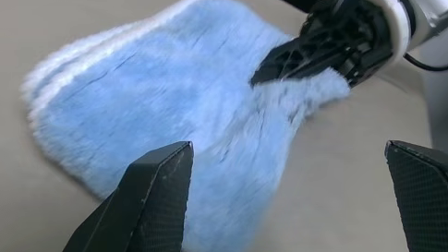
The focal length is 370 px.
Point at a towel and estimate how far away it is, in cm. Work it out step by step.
Position in the image: (137, 88)
Edges: (77, 40), (281, 172)
Apparent span = √((281 - 77)² + (172 - 40)²) = 243 px
Physical span ≈ 13.8 cm
Depth = focal length · physical span / apparent span = 370 · 13.8 / 243 = 21.0 cm
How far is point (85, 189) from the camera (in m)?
0.165
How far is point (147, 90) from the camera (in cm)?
19.3
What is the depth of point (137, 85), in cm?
19.3
